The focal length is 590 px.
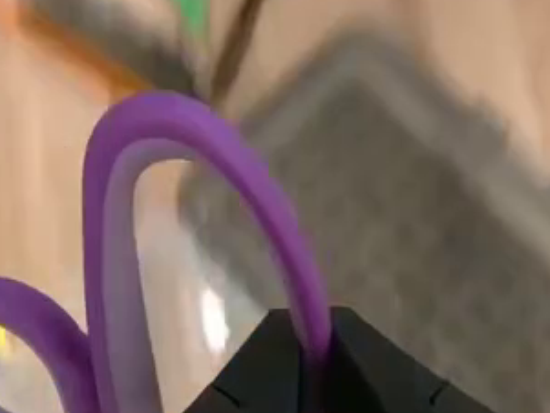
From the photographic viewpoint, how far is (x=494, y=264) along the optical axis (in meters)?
0.29

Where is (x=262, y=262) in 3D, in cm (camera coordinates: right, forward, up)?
(-0.7, 29.7, -2.8)

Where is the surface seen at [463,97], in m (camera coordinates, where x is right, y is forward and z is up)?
(0.097, 0.312, 0.056)

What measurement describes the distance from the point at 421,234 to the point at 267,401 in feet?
0.78

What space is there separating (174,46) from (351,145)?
4.27 inches

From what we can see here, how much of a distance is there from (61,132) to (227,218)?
101 millimetres

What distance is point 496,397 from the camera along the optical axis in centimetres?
28.1

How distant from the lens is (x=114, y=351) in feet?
0.37

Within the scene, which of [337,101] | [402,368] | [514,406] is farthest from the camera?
[337,101]

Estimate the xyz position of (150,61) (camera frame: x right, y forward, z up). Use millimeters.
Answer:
(-66, 321, 77)

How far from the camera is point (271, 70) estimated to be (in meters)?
0.32

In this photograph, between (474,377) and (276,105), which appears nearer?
(474,377)

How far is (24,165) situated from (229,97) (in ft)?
0.37

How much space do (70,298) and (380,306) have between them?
0.16 metres

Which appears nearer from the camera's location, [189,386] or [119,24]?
[189,386]

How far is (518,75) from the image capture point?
1.028 feet

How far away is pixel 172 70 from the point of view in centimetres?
32.0

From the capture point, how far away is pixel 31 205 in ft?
1.02

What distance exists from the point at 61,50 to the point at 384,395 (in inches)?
11.92

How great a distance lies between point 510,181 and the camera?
0.981 ft

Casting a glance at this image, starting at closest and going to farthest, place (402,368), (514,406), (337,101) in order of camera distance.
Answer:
(402,368) → (514,406) → (337,101)

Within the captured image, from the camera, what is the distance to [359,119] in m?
0.31
